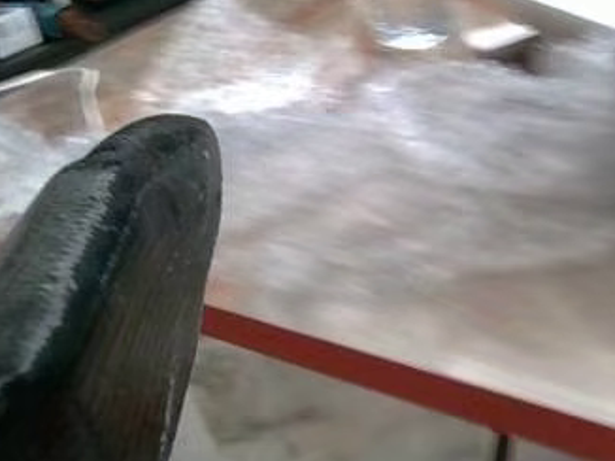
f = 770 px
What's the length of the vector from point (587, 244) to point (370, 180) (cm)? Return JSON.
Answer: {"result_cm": 8.8}
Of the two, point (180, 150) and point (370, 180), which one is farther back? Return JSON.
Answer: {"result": "point (370, 180)"}
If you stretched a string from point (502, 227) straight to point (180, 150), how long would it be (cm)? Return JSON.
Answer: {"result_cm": 18.3}
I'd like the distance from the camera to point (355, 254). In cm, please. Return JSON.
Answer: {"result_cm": 26.1}
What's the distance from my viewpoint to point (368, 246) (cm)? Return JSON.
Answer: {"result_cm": 26.2}
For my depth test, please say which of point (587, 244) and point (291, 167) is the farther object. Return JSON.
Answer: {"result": "point (291, 167)"}
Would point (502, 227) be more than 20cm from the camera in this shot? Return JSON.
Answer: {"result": true}
